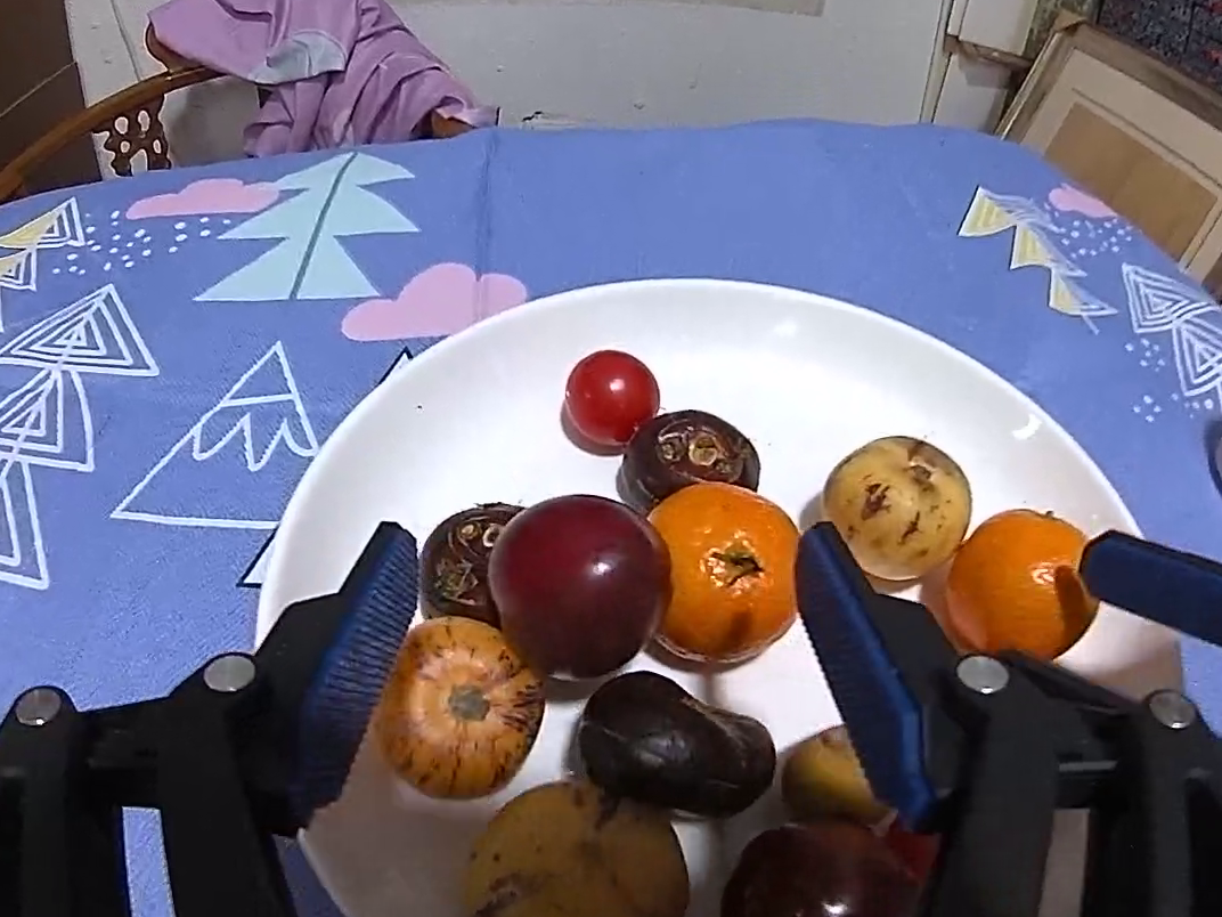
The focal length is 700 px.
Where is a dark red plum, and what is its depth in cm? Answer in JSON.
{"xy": [578, 586], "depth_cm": 13.3}
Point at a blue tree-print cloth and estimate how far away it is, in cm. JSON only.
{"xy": [137, 339], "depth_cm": 26.0}
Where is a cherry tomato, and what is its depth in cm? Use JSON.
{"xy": [612, 397], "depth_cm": 21.8}
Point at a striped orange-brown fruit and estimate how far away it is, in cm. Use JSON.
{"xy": [457, 706], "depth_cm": 13.0}
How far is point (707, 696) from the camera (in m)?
0.17
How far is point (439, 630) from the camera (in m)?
0.14
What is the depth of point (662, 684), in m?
0.13
